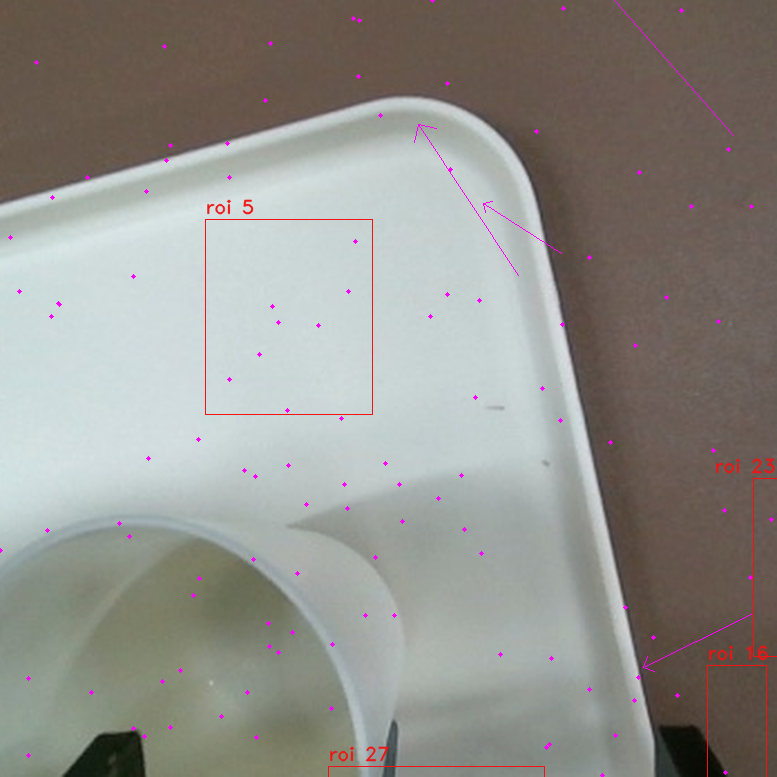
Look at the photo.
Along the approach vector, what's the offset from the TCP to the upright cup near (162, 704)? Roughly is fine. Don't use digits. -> two inches
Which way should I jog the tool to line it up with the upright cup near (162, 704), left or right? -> left
